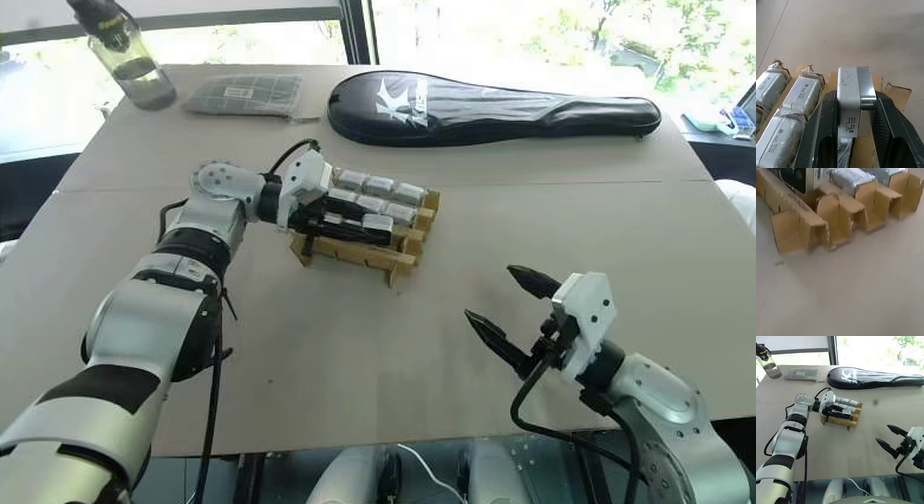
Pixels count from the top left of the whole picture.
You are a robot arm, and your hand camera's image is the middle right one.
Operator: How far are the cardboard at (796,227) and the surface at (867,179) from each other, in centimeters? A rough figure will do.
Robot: 9 cm
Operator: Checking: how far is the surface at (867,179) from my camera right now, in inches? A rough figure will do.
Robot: 11 in
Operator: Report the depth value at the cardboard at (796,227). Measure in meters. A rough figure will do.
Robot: 0.24 m
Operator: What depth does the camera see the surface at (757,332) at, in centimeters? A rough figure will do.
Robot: 18 cm
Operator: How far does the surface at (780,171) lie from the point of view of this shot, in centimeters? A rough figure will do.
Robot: 26 cm
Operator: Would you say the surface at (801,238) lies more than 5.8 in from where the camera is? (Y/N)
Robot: Y
